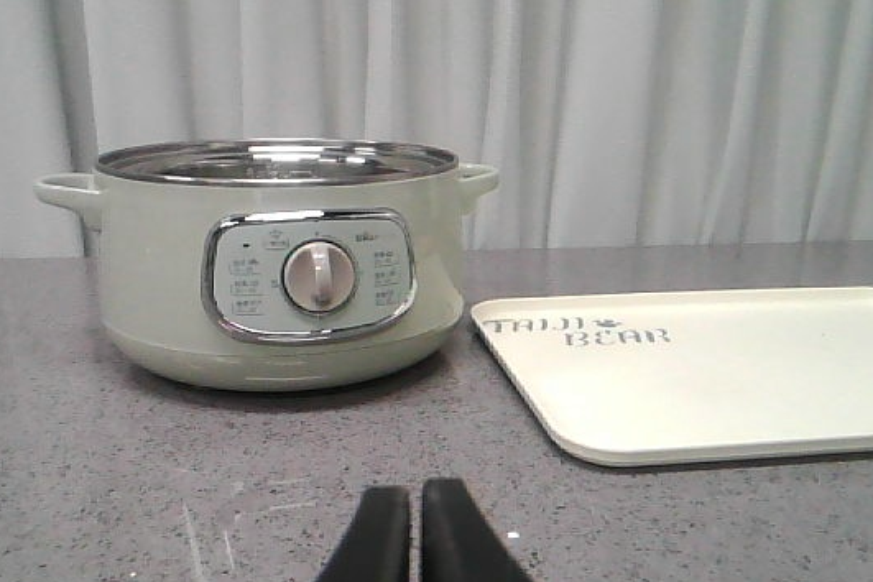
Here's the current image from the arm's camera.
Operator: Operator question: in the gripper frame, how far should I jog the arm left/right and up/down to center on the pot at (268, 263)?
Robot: left: 7.1 centimetres and down: 5.7 centimetres
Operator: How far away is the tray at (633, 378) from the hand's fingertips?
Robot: ~42.5 centimetres
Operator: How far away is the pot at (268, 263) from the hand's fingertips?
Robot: ~33.5 centimetres
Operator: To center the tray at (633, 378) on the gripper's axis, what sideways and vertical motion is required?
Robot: right: 14.9 centimetres and down: 14.9 centimetres
